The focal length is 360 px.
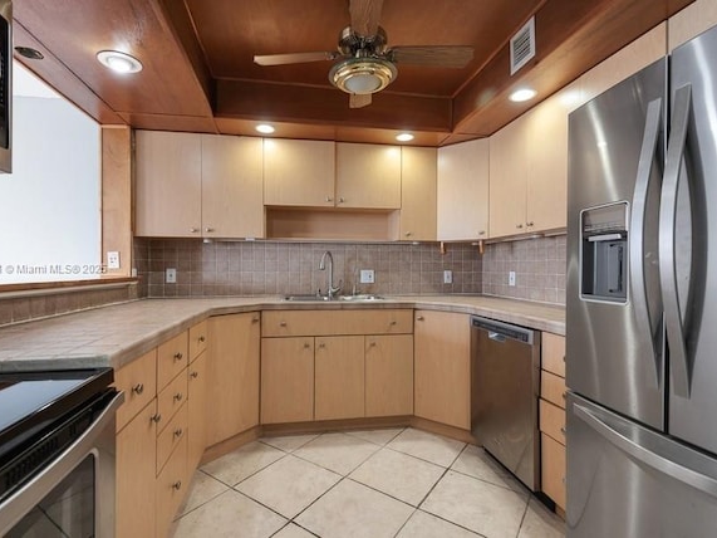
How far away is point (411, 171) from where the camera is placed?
2863 mm

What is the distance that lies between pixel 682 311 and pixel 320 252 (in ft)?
7.73

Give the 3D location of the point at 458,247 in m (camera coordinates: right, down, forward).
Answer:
(0.87, -0.19, 3.19)

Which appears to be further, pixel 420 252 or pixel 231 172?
pixel 420 252

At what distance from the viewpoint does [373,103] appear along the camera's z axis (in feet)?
8.24

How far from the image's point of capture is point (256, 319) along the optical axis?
2.33 metres

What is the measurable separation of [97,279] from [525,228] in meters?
2.52

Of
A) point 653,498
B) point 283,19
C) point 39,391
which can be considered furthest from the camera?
point 283,19

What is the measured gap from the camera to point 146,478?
1176 mm

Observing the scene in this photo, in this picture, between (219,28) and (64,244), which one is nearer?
(219,28)

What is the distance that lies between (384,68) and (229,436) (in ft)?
7.11

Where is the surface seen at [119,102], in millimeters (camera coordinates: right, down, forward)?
(-1403, -977, 2071)

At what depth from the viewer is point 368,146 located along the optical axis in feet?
9.17

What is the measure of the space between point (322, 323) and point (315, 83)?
1.60 m

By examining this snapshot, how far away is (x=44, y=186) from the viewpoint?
2056mm

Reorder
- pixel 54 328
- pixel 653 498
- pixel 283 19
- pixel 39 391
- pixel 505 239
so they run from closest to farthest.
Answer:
pixel 39 391
pixel 653 498
pixel 54 328
pixel 283 19
pixel 505 239

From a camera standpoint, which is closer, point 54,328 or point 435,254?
point 54,328

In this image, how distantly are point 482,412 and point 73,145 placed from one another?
304 centimetres

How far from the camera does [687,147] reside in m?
0.90

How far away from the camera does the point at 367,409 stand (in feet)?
8.11

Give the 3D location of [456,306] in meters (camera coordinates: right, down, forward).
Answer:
(0.62, 0.24, 2.33)

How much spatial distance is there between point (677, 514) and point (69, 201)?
3085 mm

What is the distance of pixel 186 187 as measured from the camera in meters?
2.52
